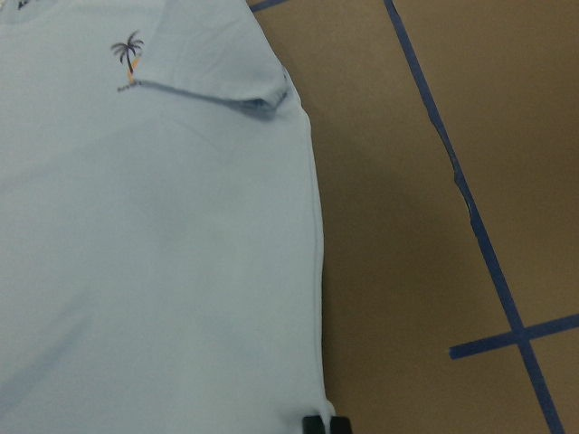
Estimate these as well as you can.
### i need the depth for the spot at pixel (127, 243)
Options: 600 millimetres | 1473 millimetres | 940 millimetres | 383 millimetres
383 millimetres

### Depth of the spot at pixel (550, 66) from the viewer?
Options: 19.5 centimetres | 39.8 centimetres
39.8 centimetres

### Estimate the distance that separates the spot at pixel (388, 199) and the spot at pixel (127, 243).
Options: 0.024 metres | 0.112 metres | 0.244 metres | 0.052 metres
0.244 metres

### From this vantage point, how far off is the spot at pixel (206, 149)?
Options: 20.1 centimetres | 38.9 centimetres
38.9 centimetres

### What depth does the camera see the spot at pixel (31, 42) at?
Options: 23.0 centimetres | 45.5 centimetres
45.5 centimetres

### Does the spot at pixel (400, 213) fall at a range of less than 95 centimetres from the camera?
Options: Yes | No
Yes

